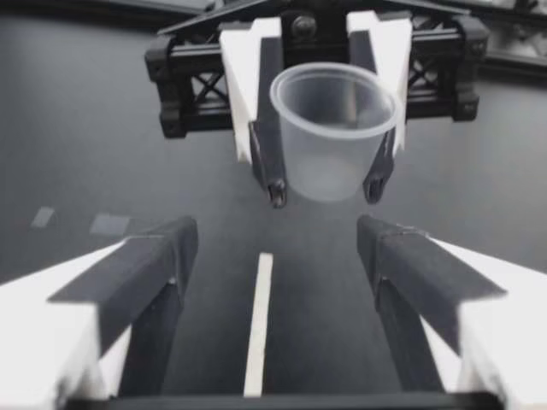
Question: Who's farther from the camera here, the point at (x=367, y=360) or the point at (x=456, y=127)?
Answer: the point at (x=456, y=127)

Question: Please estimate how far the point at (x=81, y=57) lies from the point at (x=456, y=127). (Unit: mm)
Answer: 356 mm

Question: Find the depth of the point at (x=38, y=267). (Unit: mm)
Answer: 332 mm

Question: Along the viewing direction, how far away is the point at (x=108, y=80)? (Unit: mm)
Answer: 489 mm

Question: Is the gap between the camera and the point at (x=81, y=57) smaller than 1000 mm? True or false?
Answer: true

